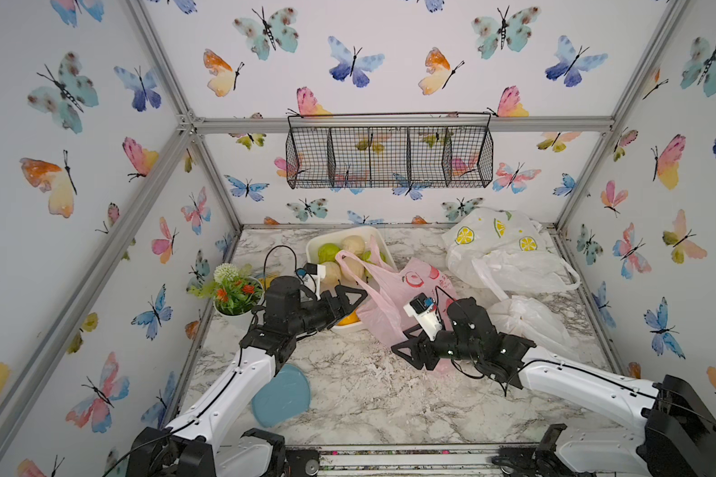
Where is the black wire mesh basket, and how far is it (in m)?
(457, 149), 0.995 m
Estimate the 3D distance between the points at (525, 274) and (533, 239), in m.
0.134
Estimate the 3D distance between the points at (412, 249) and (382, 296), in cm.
43.7
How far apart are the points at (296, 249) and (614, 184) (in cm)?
101.0
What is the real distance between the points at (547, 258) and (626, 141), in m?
0.383
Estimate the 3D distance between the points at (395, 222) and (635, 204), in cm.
73.8
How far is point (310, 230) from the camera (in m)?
1.227
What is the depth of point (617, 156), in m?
0.977
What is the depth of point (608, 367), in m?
0.918
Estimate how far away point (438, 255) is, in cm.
115.4
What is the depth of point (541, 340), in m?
0.793
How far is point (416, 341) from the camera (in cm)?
68.7
